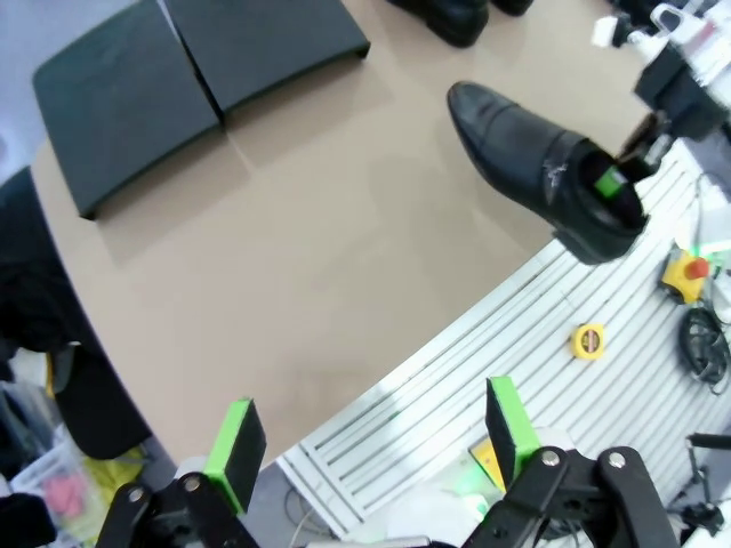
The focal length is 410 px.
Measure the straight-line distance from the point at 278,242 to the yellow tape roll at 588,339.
About 51.6 cm.

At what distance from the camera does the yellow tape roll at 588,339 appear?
About 62.3 cm.

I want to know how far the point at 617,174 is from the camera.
About 36.9 cm.

